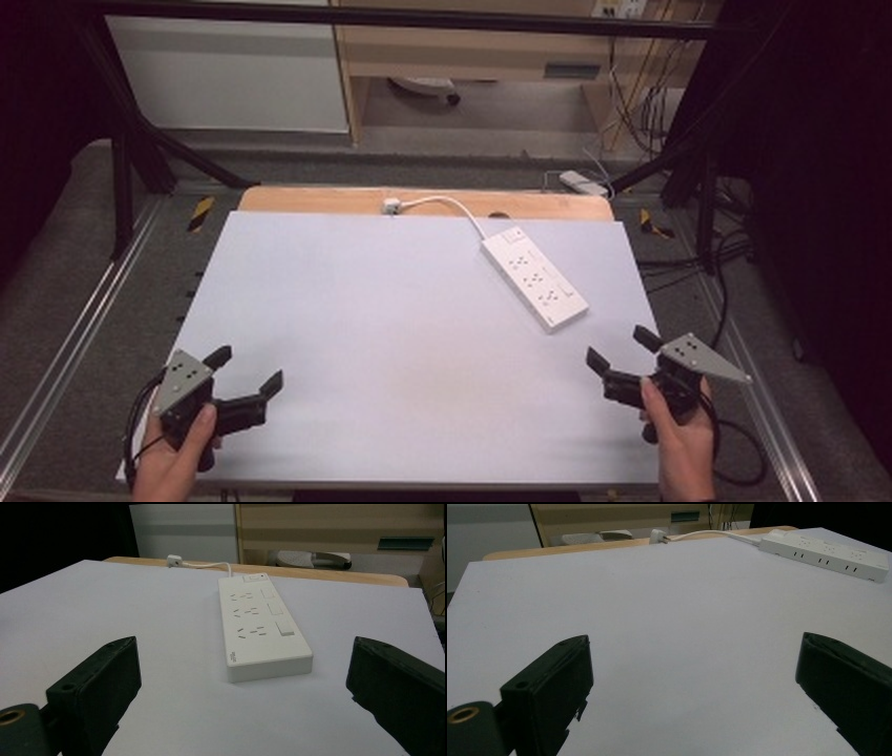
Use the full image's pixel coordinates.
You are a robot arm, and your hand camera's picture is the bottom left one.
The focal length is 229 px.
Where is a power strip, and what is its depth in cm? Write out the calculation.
Location: (262, 630)
Edges: (224, 630), (294, 622)
Size in the image = sqrt((294 - 224)^2 + (630 - 622)^2) = 70 px
Real size ≈ 8.3 cm
Distance = focal length * real size / size in the image = 229 * 8.3 / 70 = 27.2 cm
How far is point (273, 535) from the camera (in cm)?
141.6
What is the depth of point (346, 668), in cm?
23.3
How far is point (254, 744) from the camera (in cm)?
18.1
